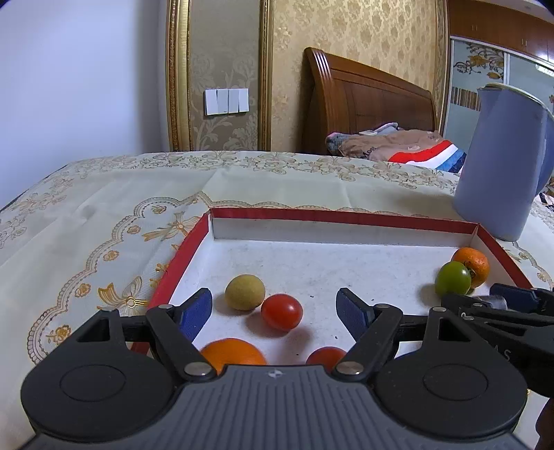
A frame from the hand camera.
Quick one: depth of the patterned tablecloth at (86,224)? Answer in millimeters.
Approximately 276 millimetres.

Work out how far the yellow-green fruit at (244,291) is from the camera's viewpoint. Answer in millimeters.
Looks like 175 millimetres.

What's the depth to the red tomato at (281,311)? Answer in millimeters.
160 millimetres.

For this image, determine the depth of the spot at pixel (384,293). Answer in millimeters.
I'd estimate 201 millimetres.

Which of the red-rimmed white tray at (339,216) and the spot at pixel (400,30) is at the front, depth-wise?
It's the red-rimmed white tray at (339,216).

